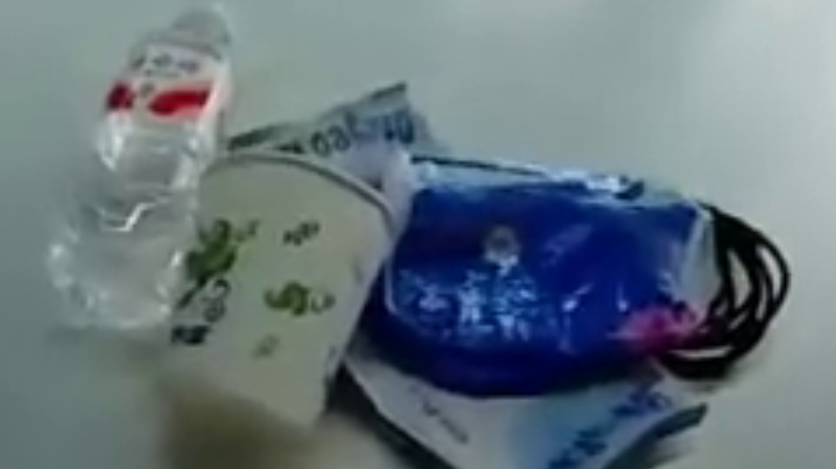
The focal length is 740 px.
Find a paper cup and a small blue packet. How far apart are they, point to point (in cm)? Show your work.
Paper cup: pixel (281, 271), depth ≈ 21.3 cm
Small blue packet: pixel (529, 456), depth ≈ 25.5 cm
Gap in the image plane ≈ 10.3 cm
Depth gap = 25.5 - 21.3 = 4.2 cm
Straight-line distance = √(gap in the image plane² + depth gap²) = √(10.3² + 4.2²) = 11.1 cm
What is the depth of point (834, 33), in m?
0.765
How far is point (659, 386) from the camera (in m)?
0.297
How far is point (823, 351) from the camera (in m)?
0.367
